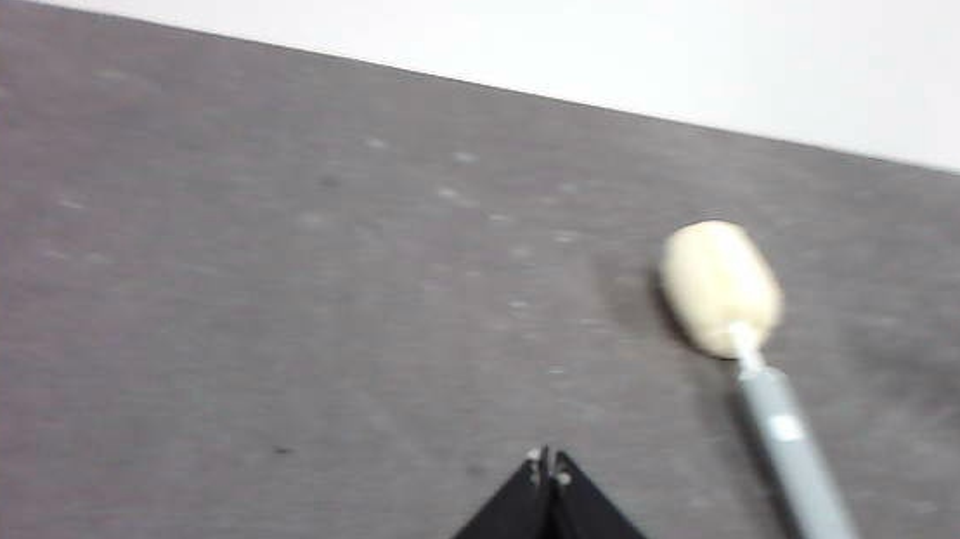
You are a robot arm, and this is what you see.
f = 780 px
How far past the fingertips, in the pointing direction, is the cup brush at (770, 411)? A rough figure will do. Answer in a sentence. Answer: To be level with the cup brush at (770, 411), the gripper must still advance 21 centimetres.
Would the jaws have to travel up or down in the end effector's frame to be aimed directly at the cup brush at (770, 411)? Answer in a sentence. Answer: For pointing at the cup brush at (770, 411), the required vertical shift in gripper coordinates is down.
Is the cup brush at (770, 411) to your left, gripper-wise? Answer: No.
